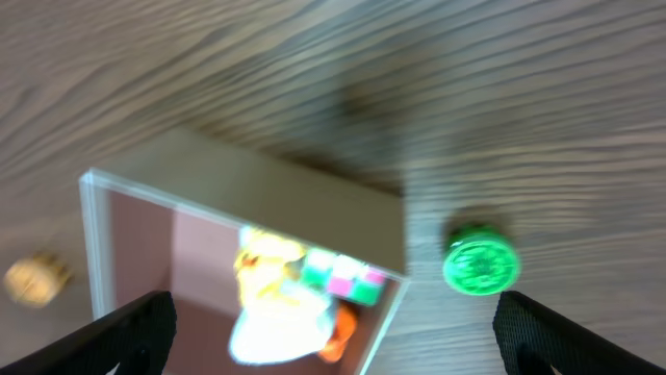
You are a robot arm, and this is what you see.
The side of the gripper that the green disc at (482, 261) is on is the right.
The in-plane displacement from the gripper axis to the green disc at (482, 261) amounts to 11.0 cm right and 8.0 cm down.
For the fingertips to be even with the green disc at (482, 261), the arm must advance 12.9 cm.
